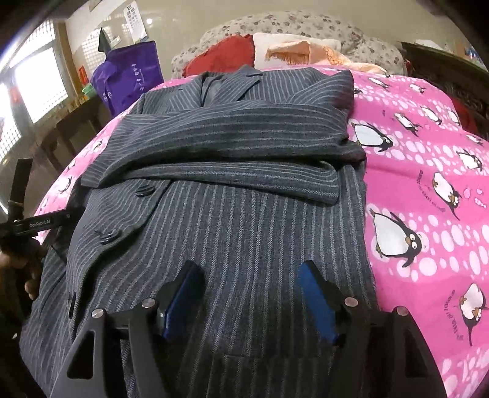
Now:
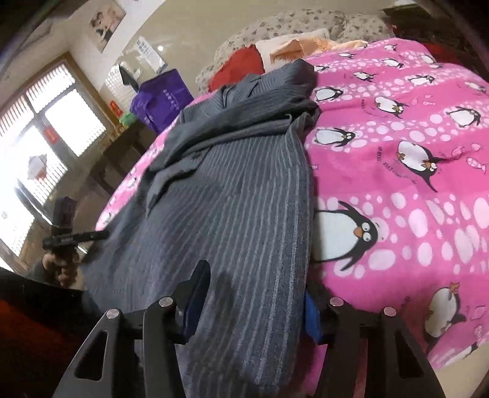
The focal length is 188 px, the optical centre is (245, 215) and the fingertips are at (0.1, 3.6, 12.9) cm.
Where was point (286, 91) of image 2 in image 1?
[327, 118]
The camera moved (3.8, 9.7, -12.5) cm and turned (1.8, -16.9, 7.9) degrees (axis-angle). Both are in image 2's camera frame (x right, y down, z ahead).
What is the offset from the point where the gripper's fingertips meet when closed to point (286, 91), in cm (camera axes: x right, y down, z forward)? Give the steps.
Match in image 1: (327, 118)
Lens distortion: large, but it has little effect on this depth
Without the rotation = (327, 118) rotated by (-1.8, 16.9, -7.9) degrees = (385, 92)
Parallax in x = 385 − 286 = 99 px
Pixels from centre = 385 − 245 = 140 px
Depth = (focal length × move right − pixels from centre × move ahead) / parallax = (188 × 3.8 − 140 × (-12.5)) / 99 = (714.4 − (-1750)) / 99 = 2464.4 / 99 = 24.9 cm
Right of the camera ≈ 6.5 cm
Down from the camera ≈ -19.8 cm
Offset = (right, down, depth) − fingertips = (6.5, -19.8, 24.9) − (0.1, 3.6, 12.9) = (6.4, -23.4, 12.0) cm
If I closed now, would that point be between the fingertips? no
